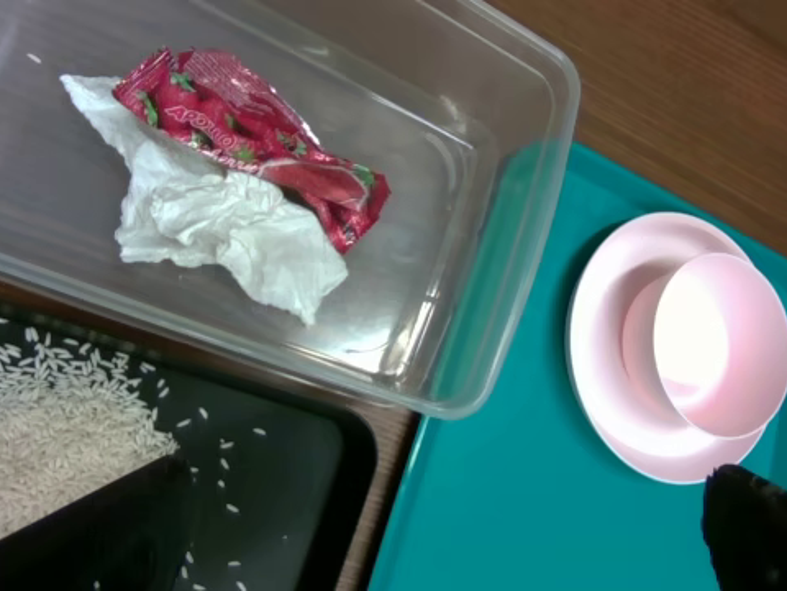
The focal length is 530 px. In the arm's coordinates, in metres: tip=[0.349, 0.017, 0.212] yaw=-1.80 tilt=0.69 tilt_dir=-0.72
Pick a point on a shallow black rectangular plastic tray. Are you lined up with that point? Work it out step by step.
Shallow black rectangular plastic tray: at (295, 478)
Going straight down, the gripper lands at: (307, 409)
Offset right in the image: about -0.004 m
Offset up in the image: about -0.037 m
Image right, in the arm's axes = (cos(yaw), sin(yaw)) = (cos(-1.80), sin(-1.80)) = (-0.227, -0.974)
Image up, in the arm's axes = (-sin(yaw), cos(yaw)) = (0.974, -0.227)
Move = offset right * image right + offset up * image up = -0.004 * (-0.227, -0.974) + (-0.037) * (0.974, -0.227) = (-0.035, 0.012) m
New position = tip + move = (0.349, 0.017) + (-0.035, 0.012) = (0.314, 0.029) m
Length of the move = sqrt((-0.035)^2 + 0.012^2) = 0.037 m
Lined up (within 0.02 m)? 0.037 >= 0.02, so no
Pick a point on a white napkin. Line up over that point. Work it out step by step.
White napkin: at (209, 215)
Going straight down, the gripper lands at: (307, 409)
Offset right in the image: about -0.055 m
Offset up in the image: about 0.094 m
Image right, in the arm's axes = (cos(yaw), sin(yaw)) = (cos(-1.80), sin(-1.80)) = (-0.227, -0.974)
Image up, in the arm's axes = (-sin(yaw), cos(yaw)) = (0.974, -0.227)
Move = offset right * image right + offset up * image up = -0.055 * (-0.227, -0.974) + 0.094 * (0.974, -0.227) = (0.104, 0.032) m
New position = tip + move = (0.349, 0.017) + (0.104, 0.032) = (0.453, 0.049) m
Length of the move = sqrt(0.104^2 + 0.032^2) = 0.109 m
Already lined up (within 0.02 m)? 0.109 >= 0.02, so no
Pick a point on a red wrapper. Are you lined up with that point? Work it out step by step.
Red wrapper: at (191, 91)
Going straight down, the gripper lands at: (307, 409)
Offset right in the image: about -0.066 m
Offset up in the image: about 0.152 m
Image right, in the arm's axes = (cos(yaw), sin(yaw)) = (cos(-1.80), sin(-1.80)) = (-0.227, -0.974)
Image up, in the arm's axes = (-sin(yaw), cos(yaw)) = (0.974, -0.227)
Move = offset right * image right + offset up * image up = -0.066 * (-0.227, -0.974) + 0.152 * (0.974, -0.227) = (0.163, 0.030) m
New position = tip + move = (0.349, 0.017) + (0.163, 0.030) = (0.512, 0.047) m
Length of the move = sqrt(0.163^2 + 0.030^2) = 0.166 m
Lined up (within 0.02 m)? 0.166 >= 0.02, so no
